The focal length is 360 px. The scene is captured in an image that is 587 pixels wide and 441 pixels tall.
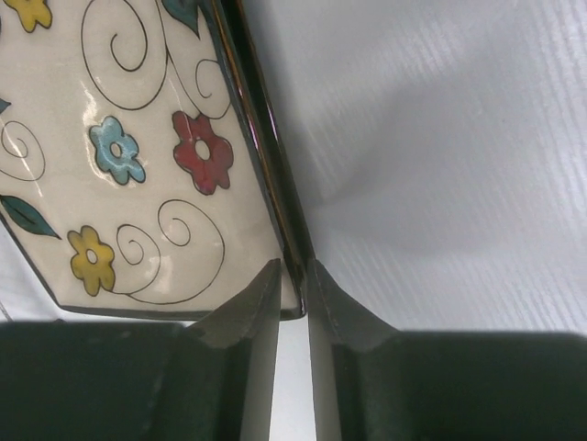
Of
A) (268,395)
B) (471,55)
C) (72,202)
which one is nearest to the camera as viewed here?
(268,395)

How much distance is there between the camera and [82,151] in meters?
0.190

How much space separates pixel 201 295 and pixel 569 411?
175 millimetres

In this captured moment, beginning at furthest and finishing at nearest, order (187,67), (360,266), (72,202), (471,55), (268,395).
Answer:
1. (72,202)
2. (360,266)
3. (187,67)
4. (471,55)
5. (268,395)

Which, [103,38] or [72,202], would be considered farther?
[72,202]

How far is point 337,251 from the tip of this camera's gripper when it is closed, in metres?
0.030

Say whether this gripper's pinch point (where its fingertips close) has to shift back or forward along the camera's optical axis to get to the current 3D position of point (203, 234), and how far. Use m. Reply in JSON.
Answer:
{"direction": "forward", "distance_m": 0.025}

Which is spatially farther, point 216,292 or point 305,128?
point 216,292

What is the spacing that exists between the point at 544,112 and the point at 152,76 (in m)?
0.146

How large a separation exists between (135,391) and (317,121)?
0.131 meters

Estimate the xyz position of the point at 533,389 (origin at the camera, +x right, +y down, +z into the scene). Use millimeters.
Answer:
(20, 14, 30)

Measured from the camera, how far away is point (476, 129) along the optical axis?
0.123m

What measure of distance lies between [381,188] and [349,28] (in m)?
0.061

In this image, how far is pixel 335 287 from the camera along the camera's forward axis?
0.108 meters

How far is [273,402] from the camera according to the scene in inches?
9.71

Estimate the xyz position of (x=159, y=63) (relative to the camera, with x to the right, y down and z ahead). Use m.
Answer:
(-0.055, -0.065, 0.144)

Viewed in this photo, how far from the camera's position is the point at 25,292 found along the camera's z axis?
348 mm

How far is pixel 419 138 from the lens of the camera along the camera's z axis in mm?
132

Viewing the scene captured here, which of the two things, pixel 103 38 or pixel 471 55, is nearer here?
pixel 471 55

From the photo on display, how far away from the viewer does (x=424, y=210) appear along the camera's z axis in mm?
143

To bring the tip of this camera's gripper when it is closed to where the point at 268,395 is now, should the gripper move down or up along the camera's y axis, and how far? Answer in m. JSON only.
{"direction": "down", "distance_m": 0.023}

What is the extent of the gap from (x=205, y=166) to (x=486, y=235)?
0.386ft

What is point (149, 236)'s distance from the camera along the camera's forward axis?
7.60 inches

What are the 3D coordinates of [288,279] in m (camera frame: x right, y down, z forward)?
(-0.003, 0.023, 0.155)

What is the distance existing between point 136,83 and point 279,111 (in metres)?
0.064

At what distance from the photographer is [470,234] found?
0.139m

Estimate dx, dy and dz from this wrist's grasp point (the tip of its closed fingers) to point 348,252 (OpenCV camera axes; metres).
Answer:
(0.027, -0.005, 0.017)
